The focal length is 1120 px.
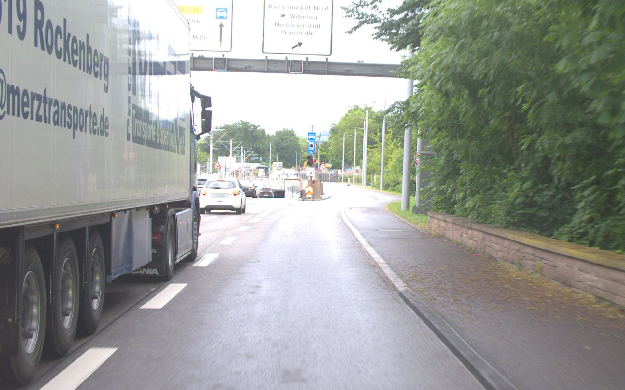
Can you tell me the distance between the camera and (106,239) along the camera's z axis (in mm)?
10561

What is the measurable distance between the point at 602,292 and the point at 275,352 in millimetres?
4848

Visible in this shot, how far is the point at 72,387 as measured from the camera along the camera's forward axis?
316 inches

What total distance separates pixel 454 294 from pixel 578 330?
361cm

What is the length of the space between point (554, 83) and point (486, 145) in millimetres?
2806

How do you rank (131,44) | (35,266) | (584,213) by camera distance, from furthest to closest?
(584,213)
(131,44)
(35,266)

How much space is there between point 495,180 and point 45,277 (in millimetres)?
15766

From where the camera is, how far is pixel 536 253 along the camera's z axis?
16.5 metres

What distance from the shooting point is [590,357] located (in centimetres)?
905

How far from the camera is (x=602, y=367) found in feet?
28.3

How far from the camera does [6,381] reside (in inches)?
283

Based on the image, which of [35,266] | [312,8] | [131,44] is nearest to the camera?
[35,266]

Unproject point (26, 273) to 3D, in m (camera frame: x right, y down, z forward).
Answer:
(-1.99, 0.57, 7.79)

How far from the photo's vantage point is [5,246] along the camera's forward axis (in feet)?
22.4

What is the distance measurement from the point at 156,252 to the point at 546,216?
731 cm

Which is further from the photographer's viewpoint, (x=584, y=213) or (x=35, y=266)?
(x=584, y=213)

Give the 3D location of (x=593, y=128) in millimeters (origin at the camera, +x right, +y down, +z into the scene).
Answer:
(4461, -986, 17587)

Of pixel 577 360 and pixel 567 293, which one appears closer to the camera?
pixel 577 360

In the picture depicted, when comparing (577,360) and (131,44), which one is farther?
(131,44)

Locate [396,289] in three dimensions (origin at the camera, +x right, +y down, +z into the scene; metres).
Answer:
(1.20, 1.35, 15.41)

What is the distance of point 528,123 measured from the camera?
20.5 metres

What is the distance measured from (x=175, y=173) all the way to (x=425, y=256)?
6957mm

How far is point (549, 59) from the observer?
57.7ft
